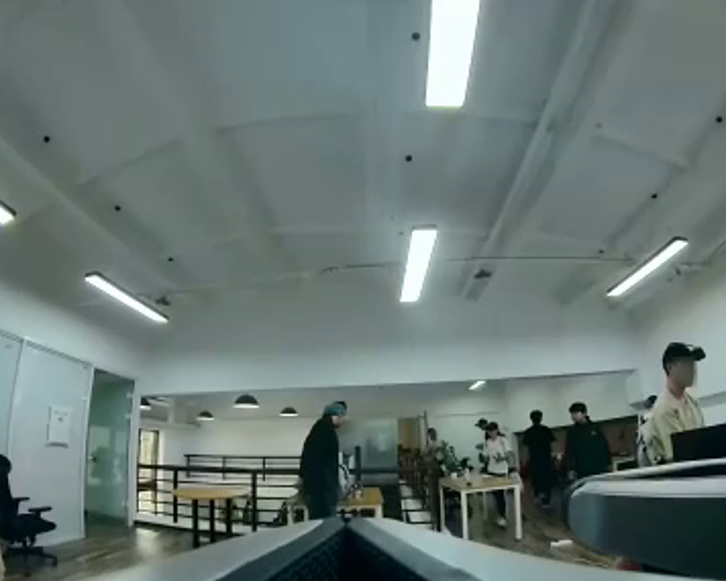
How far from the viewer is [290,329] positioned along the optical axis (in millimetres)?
4502

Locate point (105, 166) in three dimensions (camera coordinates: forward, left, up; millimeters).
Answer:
(2362, 2339, 1308)

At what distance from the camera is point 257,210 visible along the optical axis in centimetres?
324.9

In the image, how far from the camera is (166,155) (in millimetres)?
2479

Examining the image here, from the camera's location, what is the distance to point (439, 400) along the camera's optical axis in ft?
17.64

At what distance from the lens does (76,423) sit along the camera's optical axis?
2.71 metres

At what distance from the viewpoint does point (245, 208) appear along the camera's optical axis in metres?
3.15

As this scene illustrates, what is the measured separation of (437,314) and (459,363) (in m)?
0.79

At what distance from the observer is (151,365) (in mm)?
4351

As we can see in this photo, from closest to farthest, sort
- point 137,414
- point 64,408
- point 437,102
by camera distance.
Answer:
point 437,102, point 64,408, point 137,414

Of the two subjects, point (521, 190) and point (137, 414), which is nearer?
point (521, 190)

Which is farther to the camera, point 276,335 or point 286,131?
point 276,335

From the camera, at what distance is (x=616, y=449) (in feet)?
13.01

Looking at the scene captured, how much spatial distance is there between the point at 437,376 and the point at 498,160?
2.77 m

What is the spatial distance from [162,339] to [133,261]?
1830mm

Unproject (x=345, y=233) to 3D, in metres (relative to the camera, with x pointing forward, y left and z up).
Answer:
(3.625, 0.196, 0.664)

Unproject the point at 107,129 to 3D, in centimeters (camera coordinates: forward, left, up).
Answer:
(207.6, 206.6, 148.9)

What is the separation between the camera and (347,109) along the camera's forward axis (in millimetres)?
2356

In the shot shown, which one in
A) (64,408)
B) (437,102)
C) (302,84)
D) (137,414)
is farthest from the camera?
(137,414)

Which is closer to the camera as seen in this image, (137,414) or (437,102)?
(437,102)

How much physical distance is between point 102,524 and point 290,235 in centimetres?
499.3

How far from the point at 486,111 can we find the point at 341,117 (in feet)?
3.63

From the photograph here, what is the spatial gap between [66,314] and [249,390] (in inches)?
106.71
